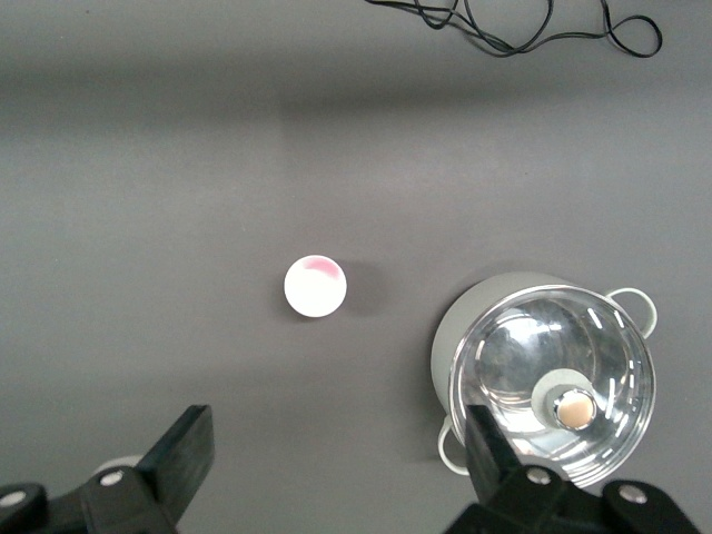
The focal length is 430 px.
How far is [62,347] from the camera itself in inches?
24.54

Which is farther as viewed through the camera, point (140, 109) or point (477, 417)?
point (140, 109)

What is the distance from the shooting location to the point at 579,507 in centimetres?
9.9

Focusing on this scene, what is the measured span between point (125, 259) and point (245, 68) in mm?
320

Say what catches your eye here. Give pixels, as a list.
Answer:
- glass lid (545, 373)

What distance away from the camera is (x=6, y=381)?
62.6cm

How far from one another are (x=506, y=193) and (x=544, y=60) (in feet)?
0.621

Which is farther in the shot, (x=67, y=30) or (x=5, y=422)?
(x=5, y=422)

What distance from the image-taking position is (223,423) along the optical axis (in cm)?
63.4

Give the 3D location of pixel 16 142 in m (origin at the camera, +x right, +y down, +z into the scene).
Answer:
(-0.482, -0.177, 0.599)

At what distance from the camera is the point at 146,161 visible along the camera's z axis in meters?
0.603

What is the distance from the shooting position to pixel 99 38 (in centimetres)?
59.0

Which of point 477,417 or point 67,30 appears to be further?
point 67,30

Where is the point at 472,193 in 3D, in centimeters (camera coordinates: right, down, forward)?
(16.0, -10.7, 60.8)

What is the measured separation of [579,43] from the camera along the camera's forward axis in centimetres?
59.2

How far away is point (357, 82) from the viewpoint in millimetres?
595

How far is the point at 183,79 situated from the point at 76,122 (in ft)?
0.534

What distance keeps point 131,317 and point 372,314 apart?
1.142ft
